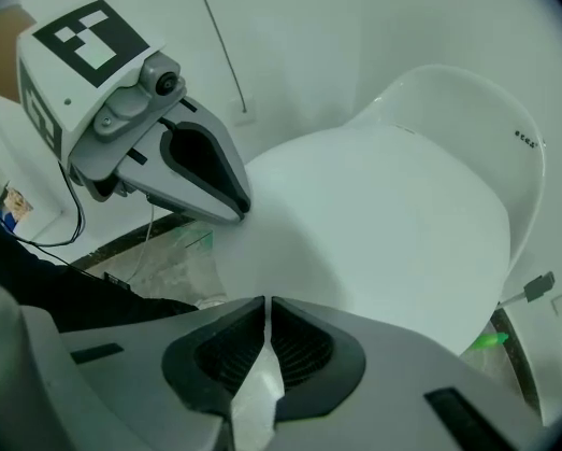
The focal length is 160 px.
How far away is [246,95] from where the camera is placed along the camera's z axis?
44.7 centimetres

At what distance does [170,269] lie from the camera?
0.55 metres

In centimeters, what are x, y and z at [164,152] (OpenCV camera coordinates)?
(-7.3, -4.6, 8.3)

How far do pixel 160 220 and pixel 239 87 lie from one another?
59.2 cm

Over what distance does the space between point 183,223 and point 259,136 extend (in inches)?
19.69

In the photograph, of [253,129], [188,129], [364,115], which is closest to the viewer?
[188,129]

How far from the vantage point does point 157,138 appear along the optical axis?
0.08m

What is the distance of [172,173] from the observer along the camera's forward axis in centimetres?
8.5

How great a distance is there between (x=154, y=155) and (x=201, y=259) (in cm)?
57.4

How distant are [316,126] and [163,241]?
85.9 centimetres

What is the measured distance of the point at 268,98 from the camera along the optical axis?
48.8 centimetres

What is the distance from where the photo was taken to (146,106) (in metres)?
0.07

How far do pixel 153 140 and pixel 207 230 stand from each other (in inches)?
24.61

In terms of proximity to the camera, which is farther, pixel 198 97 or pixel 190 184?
pixel 198 97

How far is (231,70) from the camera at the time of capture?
36.6 centimetres

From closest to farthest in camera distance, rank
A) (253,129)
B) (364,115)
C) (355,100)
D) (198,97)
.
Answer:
(364,115)
(198,97)
(253,129)
(355,100)

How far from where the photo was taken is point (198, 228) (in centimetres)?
65.8

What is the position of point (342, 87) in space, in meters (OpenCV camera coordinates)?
(0.281, -0.604, 0.569)

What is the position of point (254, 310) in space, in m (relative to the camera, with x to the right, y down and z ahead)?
(-0.016, 0.053, 0.094)

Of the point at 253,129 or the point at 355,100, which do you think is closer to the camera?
the point at 253,129

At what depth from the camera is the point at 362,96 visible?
0.63 m

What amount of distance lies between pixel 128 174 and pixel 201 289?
0.56m

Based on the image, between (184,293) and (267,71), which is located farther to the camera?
(184,293)
